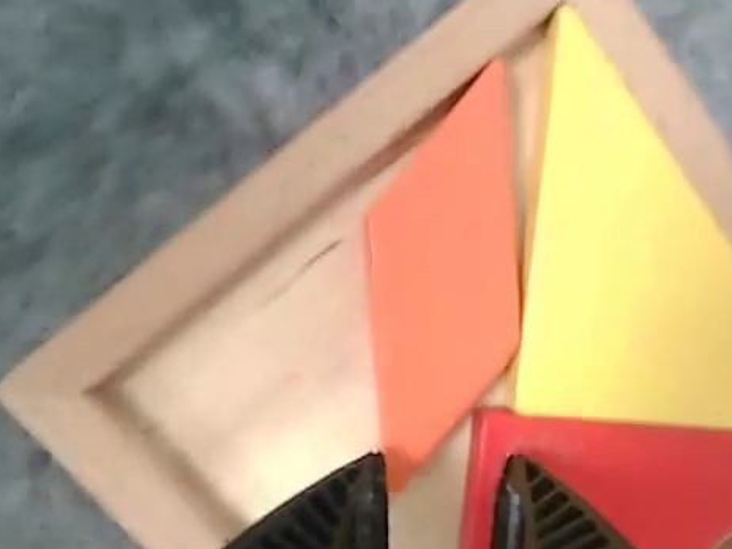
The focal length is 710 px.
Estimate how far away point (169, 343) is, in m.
0.122
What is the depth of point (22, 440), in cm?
12.3
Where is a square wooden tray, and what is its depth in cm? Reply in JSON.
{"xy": [70, 398], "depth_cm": 11.7}
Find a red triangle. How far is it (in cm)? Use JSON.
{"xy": [636, 491], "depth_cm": 13.6}
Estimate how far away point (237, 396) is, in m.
0.125
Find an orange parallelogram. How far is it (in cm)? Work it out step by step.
Location: (447, 272)
Edges: (365, 278), (519, 272)
Size in the image = √((519 − 365)² + (278 − 272)²) = 154 px
Physical size ≈ 2.8 cm
Depth = focal length × physical size ÷ size in the image = 710 × 2.8 ÷ 154 = 12.9 cm
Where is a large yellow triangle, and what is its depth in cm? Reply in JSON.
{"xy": [652, 287], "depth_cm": 13.2}
